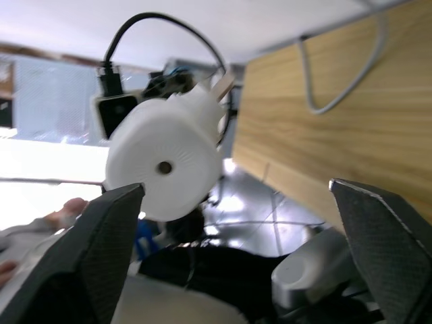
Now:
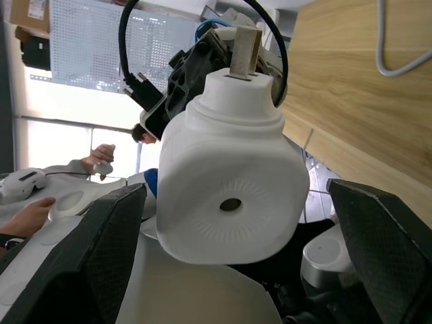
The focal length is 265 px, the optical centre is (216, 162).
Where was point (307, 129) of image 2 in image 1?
[263, 163]
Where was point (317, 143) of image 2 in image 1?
[274, 175]
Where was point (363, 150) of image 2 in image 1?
[308, 175]
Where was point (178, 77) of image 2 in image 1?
moved
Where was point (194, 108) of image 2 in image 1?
moved
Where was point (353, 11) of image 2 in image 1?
[286, 65]
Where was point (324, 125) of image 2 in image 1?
[277, 158]
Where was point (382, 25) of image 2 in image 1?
[307, 75]
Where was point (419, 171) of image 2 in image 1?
hidden
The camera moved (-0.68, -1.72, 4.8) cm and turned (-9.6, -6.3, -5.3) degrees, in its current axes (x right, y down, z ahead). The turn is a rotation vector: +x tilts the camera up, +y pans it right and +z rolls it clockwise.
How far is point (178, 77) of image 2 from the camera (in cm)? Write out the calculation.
Match in image 1: it moved, so can't triangulate
Depth by eye ≈ 18.4 cm
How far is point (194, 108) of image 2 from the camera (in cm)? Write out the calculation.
Match in image 1: it moved, so can't triangulate
Depth by eye ≈ 9.1 cm
